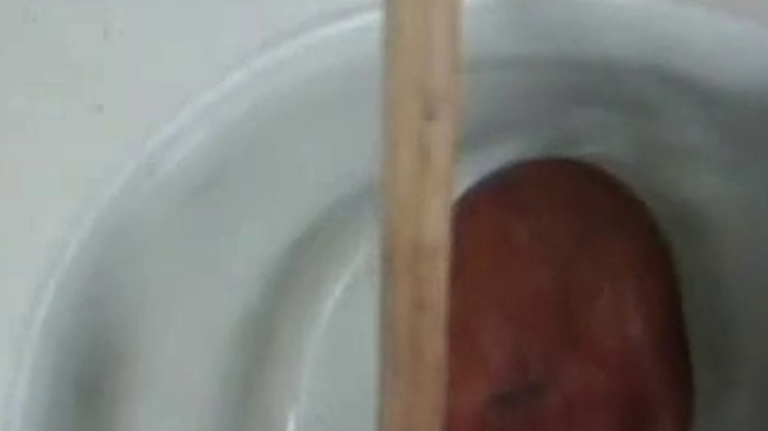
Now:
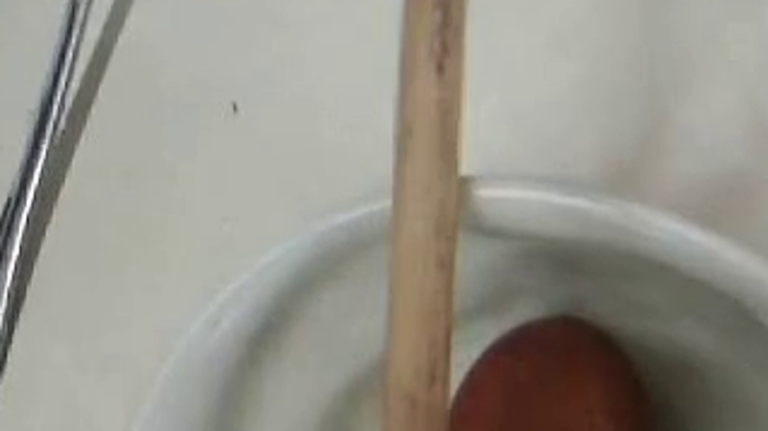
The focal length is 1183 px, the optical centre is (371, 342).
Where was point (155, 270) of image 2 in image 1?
[11, 101]
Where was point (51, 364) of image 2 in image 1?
out of view
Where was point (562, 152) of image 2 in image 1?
out of view
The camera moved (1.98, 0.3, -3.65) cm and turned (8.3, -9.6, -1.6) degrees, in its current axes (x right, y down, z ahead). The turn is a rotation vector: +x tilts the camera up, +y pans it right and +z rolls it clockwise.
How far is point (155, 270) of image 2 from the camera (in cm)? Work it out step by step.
Same point in image 1: (11, 101)
Lens distortion: small
Corrected for the turn = (11, 101) rotated by (-8.3, 9.6, 1.6) degrees = (228, 274)
Shift in x = 228 - 155 = 73 px
Pixels from centre = 228 - 371 = -143 px
Depth = (focal length * move right - pixels from centre * move ahead) / shift = (1183 * 1.98 - (-143) * (-3.65)) / 73 = (2342.34 - 521.95) / 73 = 1820.39 / 73 = 24.9 cm
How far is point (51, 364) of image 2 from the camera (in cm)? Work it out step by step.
Same point in image 1: out of view, so can't triangulate
Depth ~ 26.0 cm
